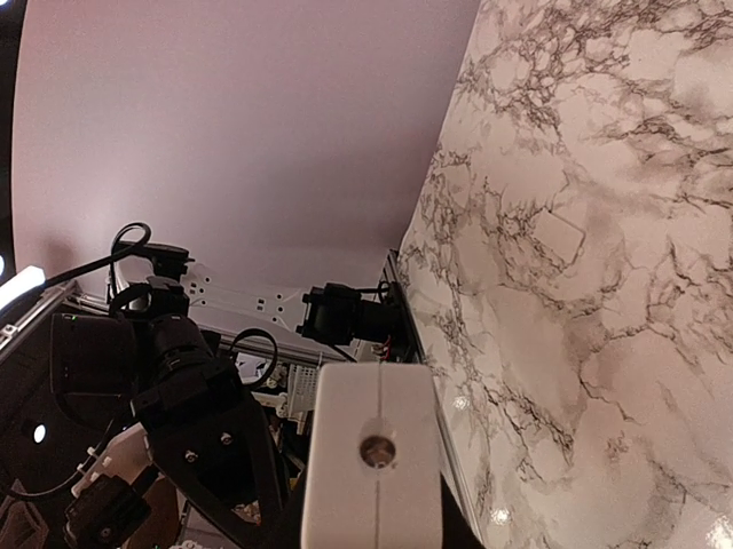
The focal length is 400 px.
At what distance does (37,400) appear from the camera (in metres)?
2.600

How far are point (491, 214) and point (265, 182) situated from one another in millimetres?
465

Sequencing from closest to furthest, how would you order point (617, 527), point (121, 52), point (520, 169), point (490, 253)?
point (617, 527) < point (520, 169) < point (490, 253) < point (121, 52)

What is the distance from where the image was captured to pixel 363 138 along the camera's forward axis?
0.687m

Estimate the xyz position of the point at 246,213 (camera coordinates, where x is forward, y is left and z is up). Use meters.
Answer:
(0.743, 0.215, 0.114)

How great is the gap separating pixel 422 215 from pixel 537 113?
0.323 m

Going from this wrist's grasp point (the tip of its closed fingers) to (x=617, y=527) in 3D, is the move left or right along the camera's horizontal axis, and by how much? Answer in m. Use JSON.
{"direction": "right", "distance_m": 0.132}

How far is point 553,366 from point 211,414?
217 millimetres

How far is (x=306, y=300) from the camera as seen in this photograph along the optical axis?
1.828ft

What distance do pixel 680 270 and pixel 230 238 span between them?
74.3 cm

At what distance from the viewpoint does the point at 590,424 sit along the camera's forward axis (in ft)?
0.627

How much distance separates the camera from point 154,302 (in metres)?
0.288

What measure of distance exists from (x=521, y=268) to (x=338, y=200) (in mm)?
478

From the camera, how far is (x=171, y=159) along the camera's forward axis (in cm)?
68.5

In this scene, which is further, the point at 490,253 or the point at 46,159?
the point at 46,159

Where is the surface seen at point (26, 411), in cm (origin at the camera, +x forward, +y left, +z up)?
(248.1, 292.3, -123.3)

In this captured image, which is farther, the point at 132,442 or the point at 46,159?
the point at 46,159

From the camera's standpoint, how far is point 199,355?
0.237 metres

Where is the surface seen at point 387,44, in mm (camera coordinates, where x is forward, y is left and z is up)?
(615, -53, 401)

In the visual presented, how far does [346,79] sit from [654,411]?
660 millimetres

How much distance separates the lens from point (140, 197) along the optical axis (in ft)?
2.340

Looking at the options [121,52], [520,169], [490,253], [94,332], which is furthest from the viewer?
[121,52]

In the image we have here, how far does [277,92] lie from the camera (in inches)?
25.40

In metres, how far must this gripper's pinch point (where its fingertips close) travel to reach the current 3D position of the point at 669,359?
0.161

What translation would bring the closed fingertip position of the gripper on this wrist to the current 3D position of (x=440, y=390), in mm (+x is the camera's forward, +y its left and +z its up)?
(316, -88, -78)

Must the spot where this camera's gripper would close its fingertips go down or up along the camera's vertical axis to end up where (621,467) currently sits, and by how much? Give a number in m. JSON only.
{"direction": "down", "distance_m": 0.052}

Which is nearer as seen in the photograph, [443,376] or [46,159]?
[443,376]
